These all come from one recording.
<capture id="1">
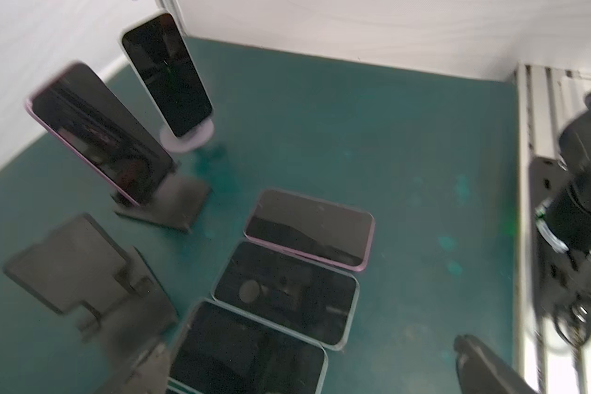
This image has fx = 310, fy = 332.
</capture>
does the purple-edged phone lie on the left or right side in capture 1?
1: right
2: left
2: left
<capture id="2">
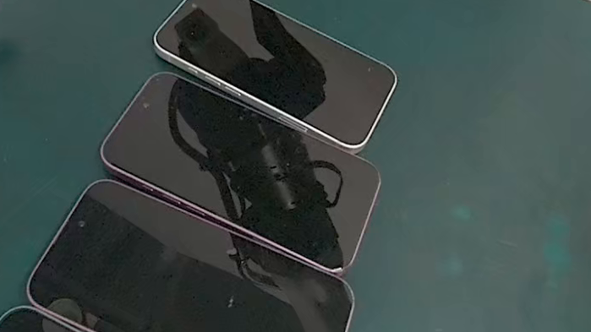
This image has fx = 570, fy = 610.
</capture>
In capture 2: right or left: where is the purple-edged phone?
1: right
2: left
2: left
